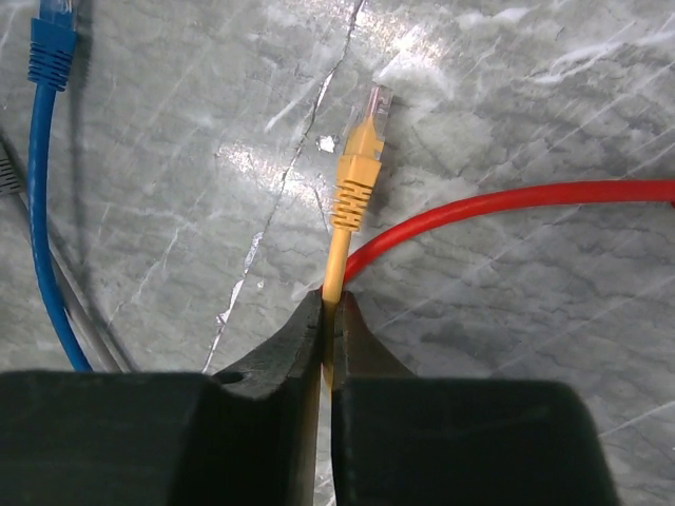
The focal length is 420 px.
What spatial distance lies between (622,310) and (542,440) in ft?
0.407

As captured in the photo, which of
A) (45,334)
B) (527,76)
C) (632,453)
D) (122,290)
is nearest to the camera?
(527,76)

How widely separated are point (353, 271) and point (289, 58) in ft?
0.244

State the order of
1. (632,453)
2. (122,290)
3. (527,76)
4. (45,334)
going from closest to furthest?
1. (527,76)
2. (632,453)
3. (122,290)
4. (45,334)

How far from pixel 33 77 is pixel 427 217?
5.89 inches

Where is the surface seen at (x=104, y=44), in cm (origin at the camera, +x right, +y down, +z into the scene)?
(-8.9, -7.6, 15.2)

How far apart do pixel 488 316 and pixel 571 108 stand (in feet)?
0.230

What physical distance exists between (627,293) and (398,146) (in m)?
0.086

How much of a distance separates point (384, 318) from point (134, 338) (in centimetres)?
12.0

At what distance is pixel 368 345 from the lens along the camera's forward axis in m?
0.095

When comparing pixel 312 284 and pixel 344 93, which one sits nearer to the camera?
pixel 344 93

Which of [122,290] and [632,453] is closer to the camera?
[632,453]

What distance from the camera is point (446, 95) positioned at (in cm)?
12.6

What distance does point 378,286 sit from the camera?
0.495 feet

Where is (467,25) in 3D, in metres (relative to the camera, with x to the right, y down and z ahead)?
(0.036, -0.065, 0.119)

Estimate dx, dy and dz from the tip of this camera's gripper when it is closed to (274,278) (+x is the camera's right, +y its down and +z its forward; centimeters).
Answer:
(-2.2, -0.8, 1.3)

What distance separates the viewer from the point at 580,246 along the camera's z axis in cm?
12.9

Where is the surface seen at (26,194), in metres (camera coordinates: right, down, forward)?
(-0.143, -0.025, 0.184)

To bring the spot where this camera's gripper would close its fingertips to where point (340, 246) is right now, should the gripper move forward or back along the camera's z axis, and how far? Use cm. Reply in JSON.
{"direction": "back", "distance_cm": 2.5}

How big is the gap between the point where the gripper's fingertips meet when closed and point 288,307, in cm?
2.3

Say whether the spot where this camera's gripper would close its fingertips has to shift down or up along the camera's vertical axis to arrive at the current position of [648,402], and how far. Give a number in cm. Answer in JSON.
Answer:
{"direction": "down", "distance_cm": 3.2}

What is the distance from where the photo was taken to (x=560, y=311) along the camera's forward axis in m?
0.136

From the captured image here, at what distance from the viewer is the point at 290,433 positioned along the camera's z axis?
2.74 inches

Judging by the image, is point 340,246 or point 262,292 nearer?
point 340,246

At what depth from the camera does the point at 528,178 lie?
12.7 cm

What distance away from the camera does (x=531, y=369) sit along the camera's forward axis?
14.5 cm

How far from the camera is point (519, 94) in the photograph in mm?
121
